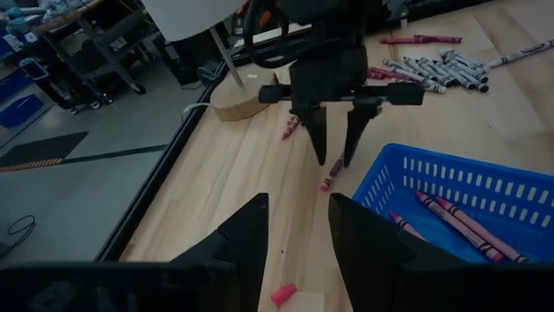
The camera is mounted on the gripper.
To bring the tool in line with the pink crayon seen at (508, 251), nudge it right.
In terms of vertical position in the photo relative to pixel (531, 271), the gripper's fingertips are further up.
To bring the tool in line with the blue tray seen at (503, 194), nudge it right.
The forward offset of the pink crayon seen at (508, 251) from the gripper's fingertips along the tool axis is 9 centimetres.
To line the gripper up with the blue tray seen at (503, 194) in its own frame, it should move 18 centimetres to the right and 5 centimetres down.
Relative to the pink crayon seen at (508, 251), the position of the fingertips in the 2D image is higher.
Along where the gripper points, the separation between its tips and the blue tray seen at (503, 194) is 11 centimetres.
